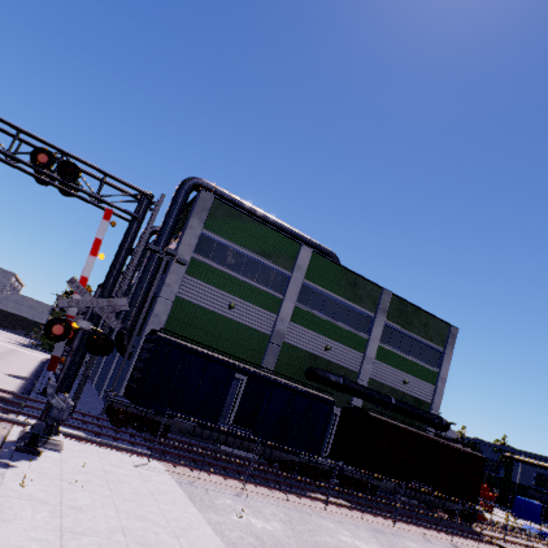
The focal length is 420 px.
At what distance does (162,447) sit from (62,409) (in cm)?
730

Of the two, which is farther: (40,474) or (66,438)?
(66,438)

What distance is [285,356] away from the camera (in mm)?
28545

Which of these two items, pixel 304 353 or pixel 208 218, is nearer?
pixel 208 218

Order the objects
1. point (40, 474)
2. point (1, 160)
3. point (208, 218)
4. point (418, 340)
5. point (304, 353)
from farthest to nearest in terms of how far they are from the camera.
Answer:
point (418, 340), point (304, 353), point (208, 218), point (1, 160), point (40, 474)

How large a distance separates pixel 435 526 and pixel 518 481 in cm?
6399

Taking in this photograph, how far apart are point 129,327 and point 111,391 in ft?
16.8

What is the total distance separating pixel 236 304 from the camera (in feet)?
90.0

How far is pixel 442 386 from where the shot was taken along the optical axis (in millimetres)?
34690

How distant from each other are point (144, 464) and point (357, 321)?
20983 mm

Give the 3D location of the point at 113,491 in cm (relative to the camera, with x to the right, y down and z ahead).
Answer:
(-423, 576, 1038)

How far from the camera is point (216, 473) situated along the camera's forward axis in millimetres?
16566

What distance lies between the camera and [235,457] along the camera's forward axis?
2340cm

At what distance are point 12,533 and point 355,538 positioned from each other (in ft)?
43.1

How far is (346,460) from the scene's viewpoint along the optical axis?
2502 centimetres

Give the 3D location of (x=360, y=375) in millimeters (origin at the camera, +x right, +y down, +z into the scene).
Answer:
(6504, 7828, 30991)

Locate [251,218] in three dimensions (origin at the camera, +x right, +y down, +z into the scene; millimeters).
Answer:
(-1585, -3623, 28800)

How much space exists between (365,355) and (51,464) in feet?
80.2

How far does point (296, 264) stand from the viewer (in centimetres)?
2974

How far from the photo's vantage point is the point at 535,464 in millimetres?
69813

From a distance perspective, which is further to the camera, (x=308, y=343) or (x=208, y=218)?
(x=308, y=343)

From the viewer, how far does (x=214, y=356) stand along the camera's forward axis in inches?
823

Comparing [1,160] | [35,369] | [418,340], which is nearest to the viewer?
[1,160]
